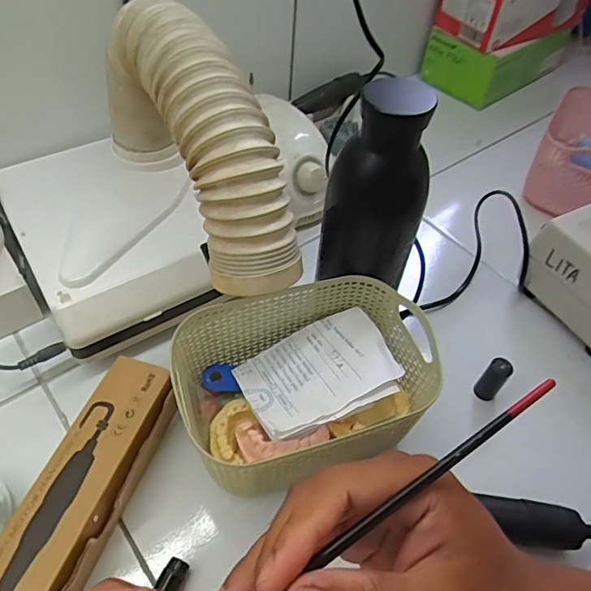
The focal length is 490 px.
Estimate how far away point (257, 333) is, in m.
0.316
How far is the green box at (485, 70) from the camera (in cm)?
74.6
